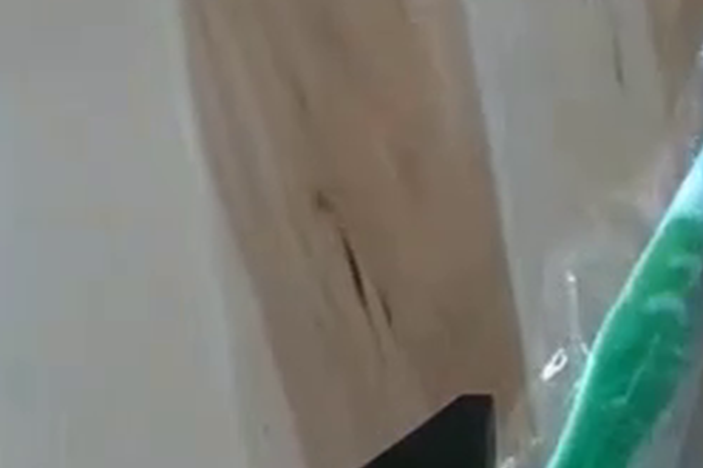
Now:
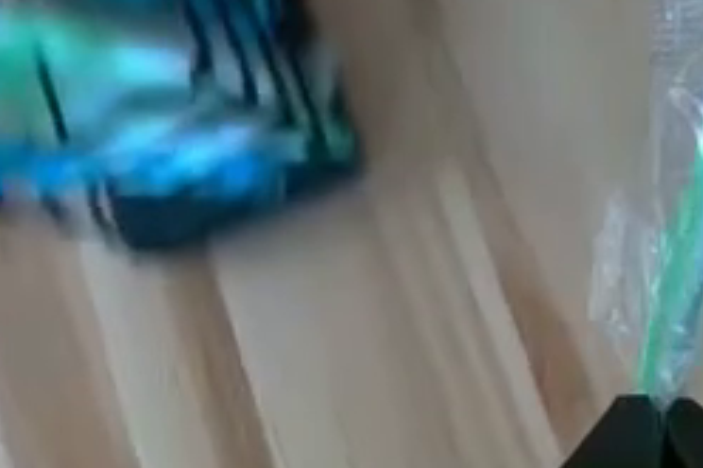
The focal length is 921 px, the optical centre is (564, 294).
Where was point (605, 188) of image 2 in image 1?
out of view
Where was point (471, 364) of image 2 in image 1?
out of view
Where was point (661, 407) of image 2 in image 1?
on the gripper
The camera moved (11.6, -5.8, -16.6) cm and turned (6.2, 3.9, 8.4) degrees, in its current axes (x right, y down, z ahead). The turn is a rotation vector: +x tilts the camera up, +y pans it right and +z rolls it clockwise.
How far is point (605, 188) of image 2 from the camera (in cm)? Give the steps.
In image 1: out of view, so can't triangulate
Estimated depth ≈ 29.2 cm
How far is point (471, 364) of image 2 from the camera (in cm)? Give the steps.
In image 1: out of view, so can't triangulate
Estimated depth ≈ 29.1 cm
